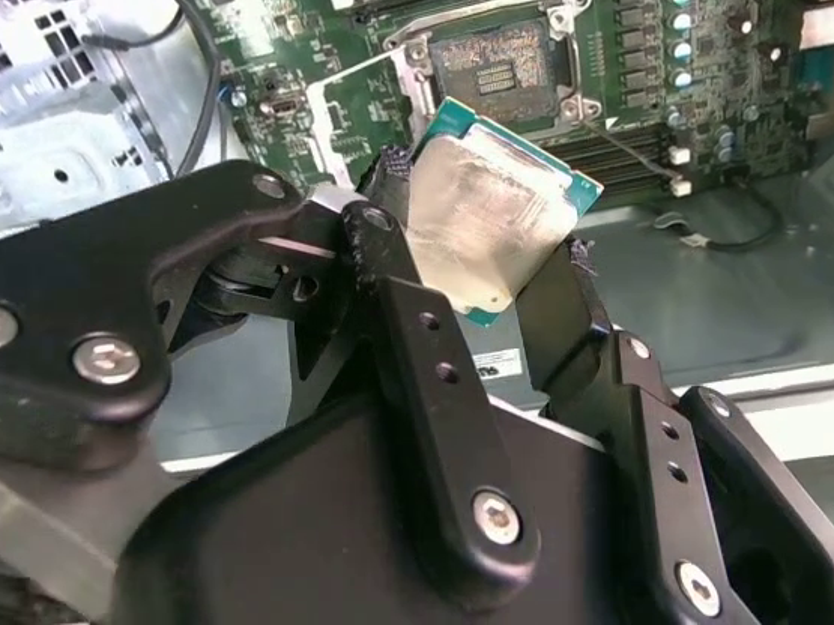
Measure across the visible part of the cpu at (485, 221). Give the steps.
Actual size ≈ 4.1 cm
Opposite edges: (408, 176), (546, 257)
Size in the image = √((546 − 408)² + (257 − 176)²) = 160 px
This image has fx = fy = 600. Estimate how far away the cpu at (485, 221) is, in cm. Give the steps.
Distance = focal length × actual size ÷ size in the image = 600 × 4.1 ÷ 160 = 15.4 cm
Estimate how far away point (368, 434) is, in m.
0.072
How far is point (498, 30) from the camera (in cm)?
29.0
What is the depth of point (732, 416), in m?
0.110
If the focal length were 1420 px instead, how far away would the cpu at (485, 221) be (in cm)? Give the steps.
Distance = focal length × actual size ÷ size in the image = 1420 × 4.1 ÷ 160 = 36.4 cm
